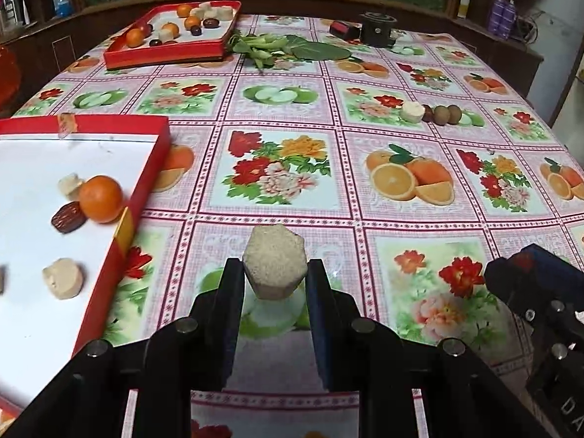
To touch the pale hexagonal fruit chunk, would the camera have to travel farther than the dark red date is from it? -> no
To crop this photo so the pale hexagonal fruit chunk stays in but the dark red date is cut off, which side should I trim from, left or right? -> left
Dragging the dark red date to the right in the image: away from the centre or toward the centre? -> toward the centre
